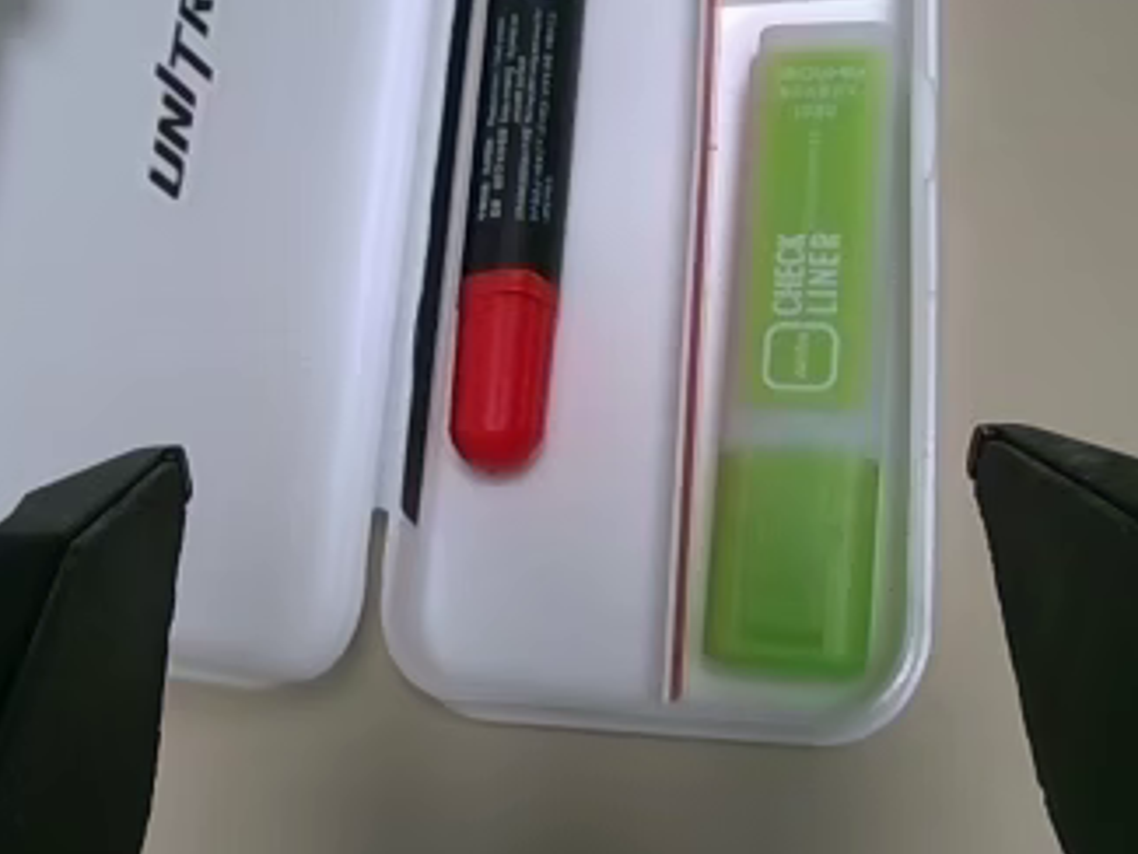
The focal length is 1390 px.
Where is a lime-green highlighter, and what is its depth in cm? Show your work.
Location: (810, 309)
Endpoints: (734, 344), (885, 355)
Apparent span = √((885 - 734)² + (355 - 344)²) = 151 px
True span ≈ 2.4 cm
Depth = focal length · true span / apparent span = 1390 · 2.4 / 151 = 22.1 cm
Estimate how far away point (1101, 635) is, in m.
0.100
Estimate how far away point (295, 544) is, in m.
0.233
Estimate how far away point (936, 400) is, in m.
0.227
